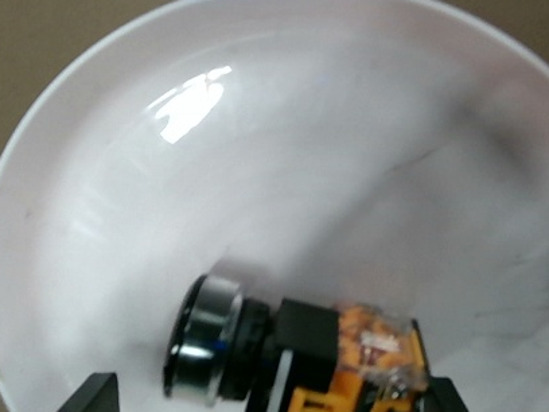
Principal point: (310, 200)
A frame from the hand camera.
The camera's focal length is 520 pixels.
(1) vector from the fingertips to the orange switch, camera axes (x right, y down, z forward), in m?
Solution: (0.010, -0.015, -0.035)
